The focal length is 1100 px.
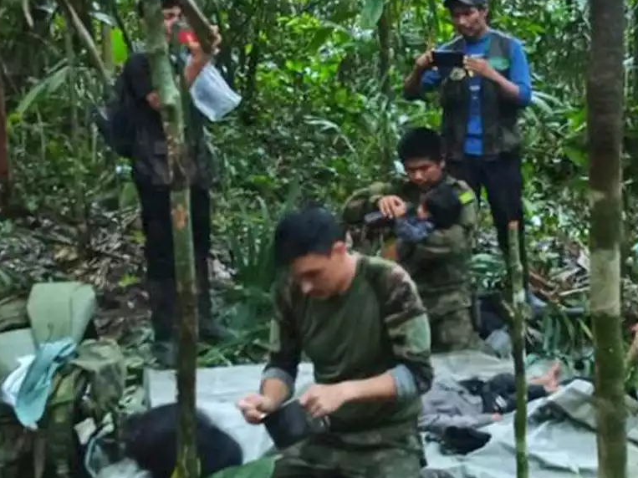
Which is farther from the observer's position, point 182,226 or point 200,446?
point 200,446

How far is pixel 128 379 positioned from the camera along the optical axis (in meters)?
4.70

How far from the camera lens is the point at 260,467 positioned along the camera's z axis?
2.07 metres

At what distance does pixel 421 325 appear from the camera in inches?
121

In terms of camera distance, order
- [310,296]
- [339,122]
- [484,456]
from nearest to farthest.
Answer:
1. [310,296]
2. [484,456]
3. [339,122]

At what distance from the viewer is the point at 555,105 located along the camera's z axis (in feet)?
23.5

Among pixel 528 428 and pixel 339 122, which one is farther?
pixel 339 122

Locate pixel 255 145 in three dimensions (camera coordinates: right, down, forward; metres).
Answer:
(-0.46, -0.68, 8.07)

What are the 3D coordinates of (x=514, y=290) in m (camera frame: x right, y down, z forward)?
(0.48, 0.13, 2.67)

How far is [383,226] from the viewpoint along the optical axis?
502 cm

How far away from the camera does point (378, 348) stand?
3156mm

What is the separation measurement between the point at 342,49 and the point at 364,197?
2.89 meters

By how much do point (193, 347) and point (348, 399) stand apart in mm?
909

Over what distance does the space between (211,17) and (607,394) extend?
561cm

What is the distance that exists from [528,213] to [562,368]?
5.63ft

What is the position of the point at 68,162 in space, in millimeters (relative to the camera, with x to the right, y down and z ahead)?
(-1661, -507, 7334)

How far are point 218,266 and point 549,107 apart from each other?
2.37 m

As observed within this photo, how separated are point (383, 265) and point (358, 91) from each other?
5.30 m

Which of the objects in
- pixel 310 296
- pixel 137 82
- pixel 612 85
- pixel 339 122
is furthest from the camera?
pixel 339 122

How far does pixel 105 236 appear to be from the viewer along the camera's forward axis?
6673 millimetres

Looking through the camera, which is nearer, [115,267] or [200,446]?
[200,446]

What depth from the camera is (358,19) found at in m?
7.04

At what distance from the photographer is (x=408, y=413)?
10.4 feet
